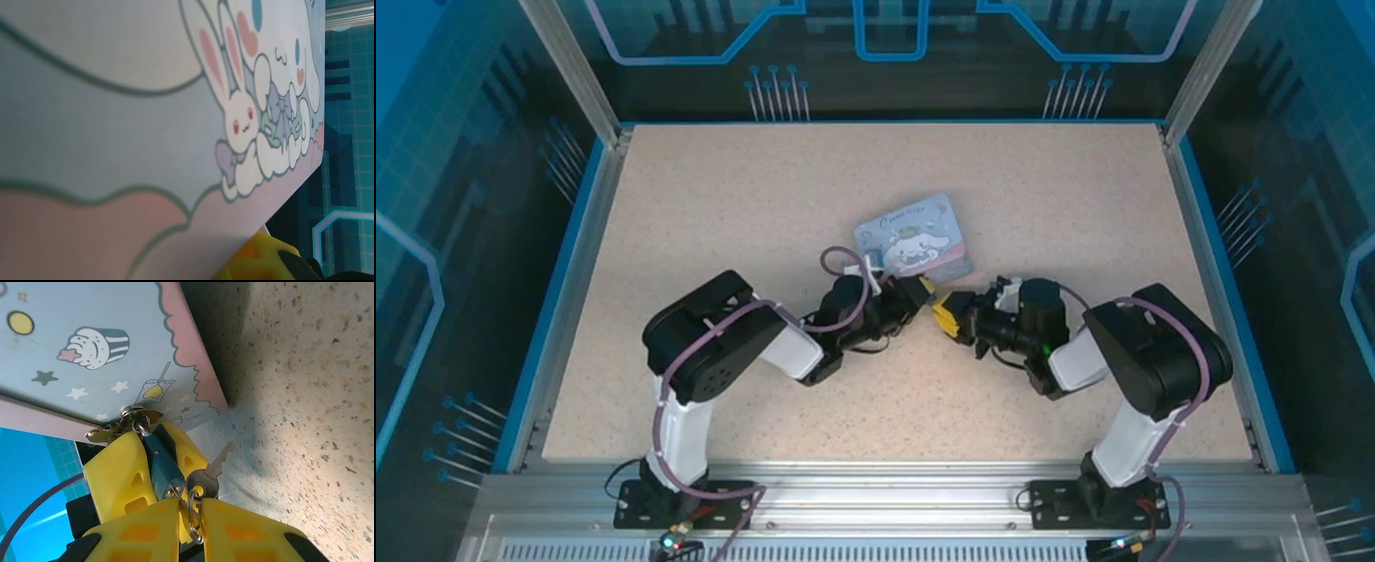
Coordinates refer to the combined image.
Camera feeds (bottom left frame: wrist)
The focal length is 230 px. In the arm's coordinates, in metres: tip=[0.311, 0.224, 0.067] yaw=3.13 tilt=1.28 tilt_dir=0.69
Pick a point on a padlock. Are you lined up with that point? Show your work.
Padlock: pixel (162, 469)
Where the gripper would land if it went straight down: (316, 455)
Offset right in the image ≈ -0.017 m
Offset up in the image ≈ 0.011 m (measured parallel to the ground, though from here the point appears below the landing spot)
Image right, in the arm's axes = (cos(yaw), sin(yaw)) = (cos(3.13), sin(3.13)) = (-1.000, 0.012)
Image up, in the arm's axes = (-sin(yaw), cos(yaw)) = (-0.012, -1.000)
Move = offset right * image right + offset up * image up = -0.017 * (-1.000, 0.012) + 0.011 * (-0.012, -1.000) = (0.017, -0.011) m
Goal = tip + move = (0.311, 0.224) + (0.017, -0.011) = (0.328, 0.213) m
Distance to move = sqrt(0.017^2 + (-0.011)^2) = 0.02025 m
Lined up (within 0.02 m)? 0.02025 >= 0.02, so no
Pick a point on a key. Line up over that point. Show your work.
Key: pixel (205, 480)
Where the gripper would land if it went straight down: (316, 455)
Offset right in the image ≈ -0.010 m
Offset up in the image ≈ -0.003 m
Image right, in the arm's axes = (cos(yaw), sin(yaw)) = (cos(3.13), sin(3.13)) = (-1.000, 0.012)
Image up, in the arm's axes = (-sin(yaw), cos(yaw)) = (-0.012, -1.000)
Move = offset right * image right + offset up * image up = -0.010 * (-1.000, 0.012) + (-0.003) * (-0.012, -1.000) = (0.010, 0.003) m
Goal = tip + move = (0.311, 0.224) + (0.010, 0.003) = (0.321, 0.227) m
Distance to move = sqrt(0.010^2 + 0.003^2) = 0.010 m
Lined up before moving (within 0.02 m)? 0.010 < 0.02, so yes
